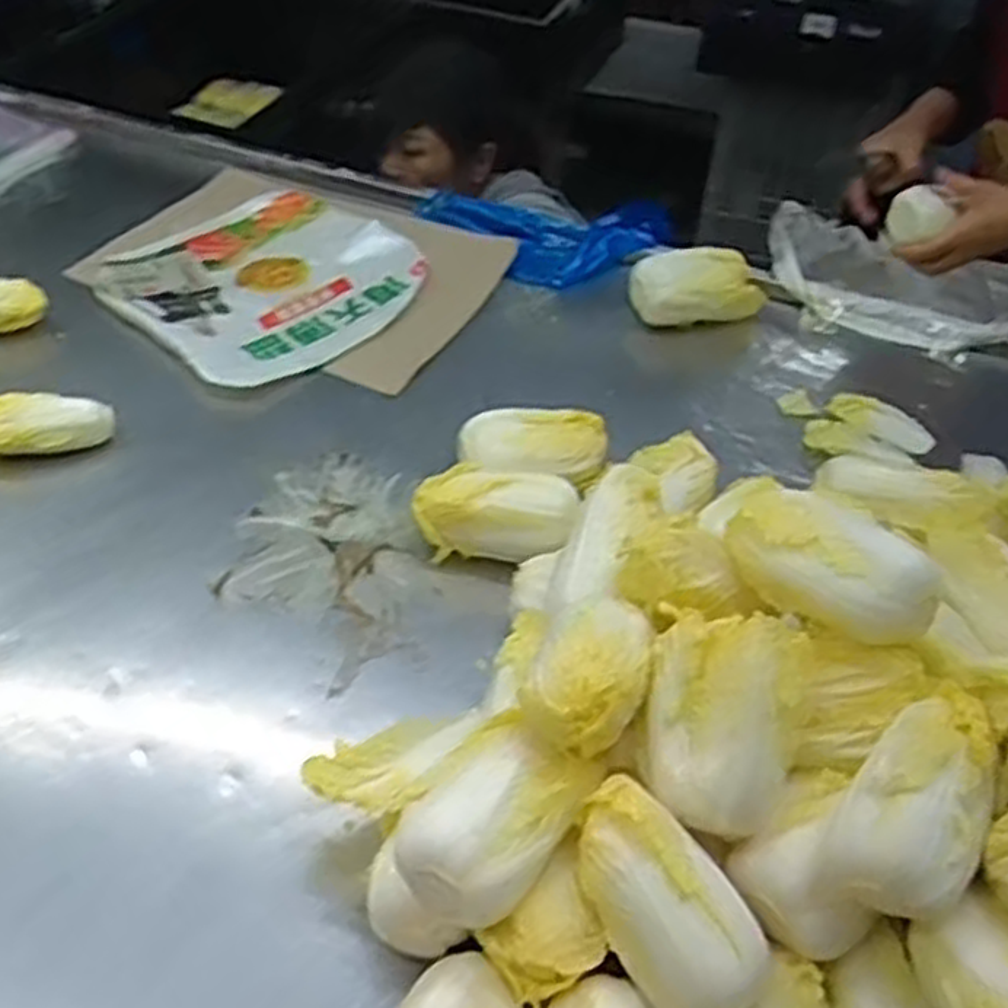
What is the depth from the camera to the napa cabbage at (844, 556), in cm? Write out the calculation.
Edges: (727, 523), (937, 607)
Physical size parallel to the image plane ≈ 14.4 cm
Size in the image = sqrt((937 - 727)^2 + (607 - 523)^2) = 226 px
Focal length ≈ 1020 px
Distance from the camera = focal length * physical size / size in the image = 1020 * 14.4 / 226 = 65.0 cm
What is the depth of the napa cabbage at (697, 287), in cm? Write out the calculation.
Edges: (631, 306), (764, 291)
Physical size parallel to the image plane ≈ 15.0 cm
Size in the image = sqrt((764 - 631)^2 + (306 - 291)^2) = 134 px
Distance from the camera = focal length * physical size / size in the image = 1020 * 15.0 / 134 = 114.2 cm
